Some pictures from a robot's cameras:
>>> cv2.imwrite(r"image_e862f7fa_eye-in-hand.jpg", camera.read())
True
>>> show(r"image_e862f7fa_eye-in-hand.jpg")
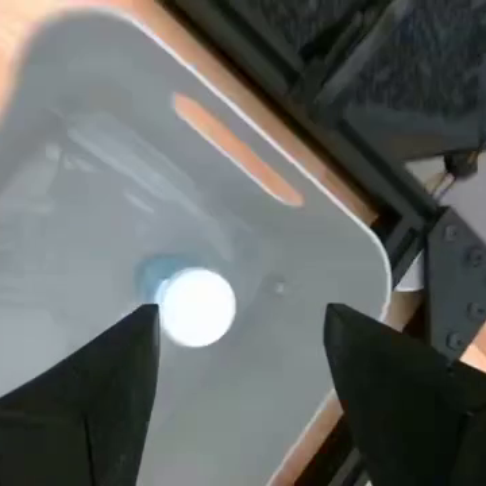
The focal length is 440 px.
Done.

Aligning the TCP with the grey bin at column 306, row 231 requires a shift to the right.
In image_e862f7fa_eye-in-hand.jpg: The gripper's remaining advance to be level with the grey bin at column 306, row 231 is 6.0 centimetres.
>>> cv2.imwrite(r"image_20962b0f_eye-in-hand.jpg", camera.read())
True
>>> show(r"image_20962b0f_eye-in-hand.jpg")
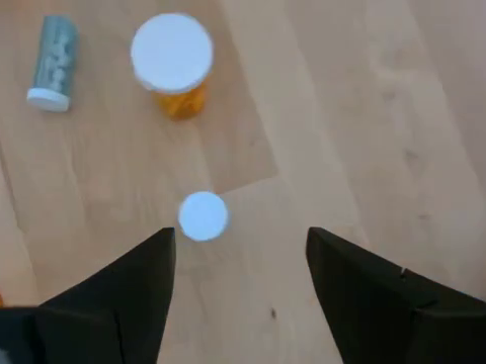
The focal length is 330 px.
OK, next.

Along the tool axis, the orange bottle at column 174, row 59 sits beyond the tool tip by 9.4 centimetres.
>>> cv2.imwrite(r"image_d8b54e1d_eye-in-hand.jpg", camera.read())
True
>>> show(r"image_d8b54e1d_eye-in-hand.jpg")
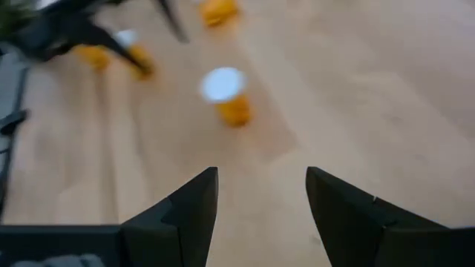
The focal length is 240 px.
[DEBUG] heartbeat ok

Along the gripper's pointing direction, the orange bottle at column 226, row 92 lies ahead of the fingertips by 15.4 centimetres.
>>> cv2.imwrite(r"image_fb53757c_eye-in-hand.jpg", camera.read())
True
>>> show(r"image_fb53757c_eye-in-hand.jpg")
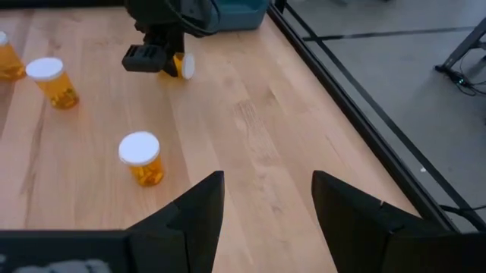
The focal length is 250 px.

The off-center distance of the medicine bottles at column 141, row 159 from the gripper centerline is 12.6 centimetres to the left.
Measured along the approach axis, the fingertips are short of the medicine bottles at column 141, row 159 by 15.2 centimetres.
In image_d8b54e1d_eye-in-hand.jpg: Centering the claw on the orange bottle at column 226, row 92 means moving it 2.3 centimetres to the left and 0.9 centimetres up.
